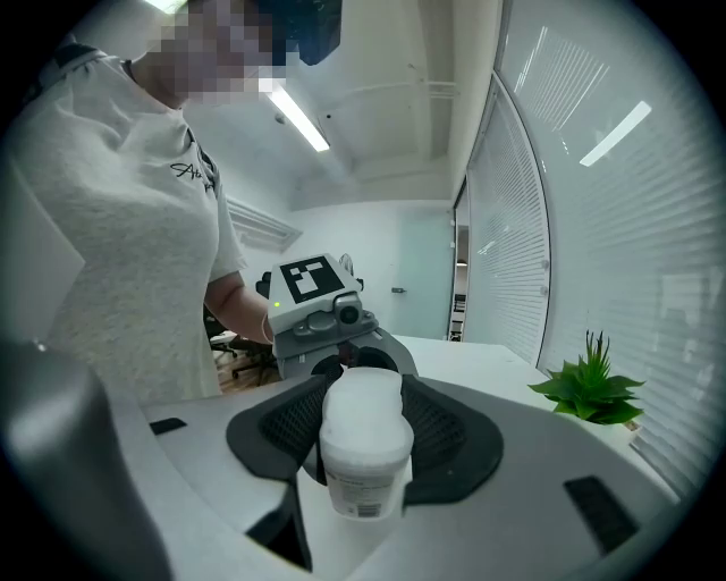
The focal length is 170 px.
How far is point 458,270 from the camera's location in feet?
7.228

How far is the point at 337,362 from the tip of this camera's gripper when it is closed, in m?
0.053

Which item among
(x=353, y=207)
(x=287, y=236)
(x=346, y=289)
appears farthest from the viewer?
(x=287, y=236)

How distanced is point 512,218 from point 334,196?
111.82 inches

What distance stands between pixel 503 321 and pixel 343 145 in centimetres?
314.7

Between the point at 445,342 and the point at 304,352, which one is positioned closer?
the point at 304,352

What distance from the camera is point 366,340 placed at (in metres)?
0.161

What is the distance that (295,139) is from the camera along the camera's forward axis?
2017mm

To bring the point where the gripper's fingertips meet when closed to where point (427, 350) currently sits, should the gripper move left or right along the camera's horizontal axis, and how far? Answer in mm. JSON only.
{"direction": "right", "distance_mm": 260}

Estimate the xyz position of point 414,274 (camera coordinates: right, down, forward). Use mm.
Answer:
(695, -271, 2394)

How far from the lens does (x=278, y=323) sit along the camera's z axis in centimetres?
14.2

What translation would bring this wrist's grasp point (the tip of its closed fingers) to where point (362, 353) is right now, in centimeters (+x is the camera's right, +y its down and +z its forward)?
(0.4, 0.4, 5.1)

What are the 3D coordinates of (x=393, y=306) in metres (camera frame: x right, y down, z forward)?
(0.401, 0.205, 2.511)

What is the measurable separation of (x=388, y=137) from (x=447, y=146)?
3.111ft

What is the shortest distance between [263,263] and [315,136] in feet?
7.188

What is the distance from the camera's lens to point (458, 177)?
65.27 inches

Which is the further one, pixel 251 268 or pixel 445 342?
pixel 251 268

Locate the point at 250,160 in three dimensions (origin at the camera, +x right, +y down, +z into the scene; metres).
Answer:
(-1.864, -2.137, 2.055)

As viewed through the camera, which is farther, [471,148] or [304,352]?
[471,148]

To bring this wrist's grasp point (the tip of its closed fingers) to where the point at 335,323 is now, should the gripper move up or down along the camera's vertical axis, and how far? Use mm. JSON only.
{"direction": "up", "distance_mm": 24}

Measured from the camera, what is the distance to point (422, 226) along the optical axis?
2.349m

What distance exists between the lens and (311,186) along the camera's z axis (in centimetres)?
298.5

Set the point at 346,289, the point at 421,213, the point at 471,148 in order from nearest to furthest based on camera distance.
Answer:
the point at 346,289 < the point at 471,148 < the point at 421,213

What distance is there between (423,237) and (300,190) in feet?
8.621

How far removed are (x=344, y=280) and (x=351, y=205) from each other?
9.619 ft

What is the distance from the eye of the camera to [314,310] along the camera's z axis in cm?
15.7

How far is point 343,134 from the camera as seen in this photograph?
2042 mm
